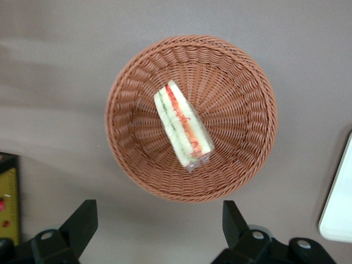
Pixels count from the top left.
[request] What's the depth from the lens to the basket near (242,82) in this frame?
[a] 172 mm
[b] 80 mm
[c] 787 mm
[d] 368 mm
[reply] [d]
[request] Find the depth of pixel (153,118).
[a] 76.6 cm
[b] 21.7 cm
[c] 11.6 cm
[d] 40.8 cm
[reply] [d]
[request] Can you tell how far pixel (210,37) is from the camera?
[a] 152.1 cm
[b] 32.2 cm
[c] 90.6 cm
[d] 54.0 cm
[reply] [b]
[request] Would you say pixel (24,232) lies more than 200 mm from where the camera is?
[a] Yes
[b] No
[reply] [a]
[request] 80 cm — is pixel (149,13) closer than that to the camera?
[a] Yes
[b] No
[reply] [a]
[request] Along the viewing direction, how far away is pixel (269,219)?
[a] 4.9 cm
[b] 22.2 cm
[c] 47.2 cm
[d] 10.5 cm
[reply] [c]
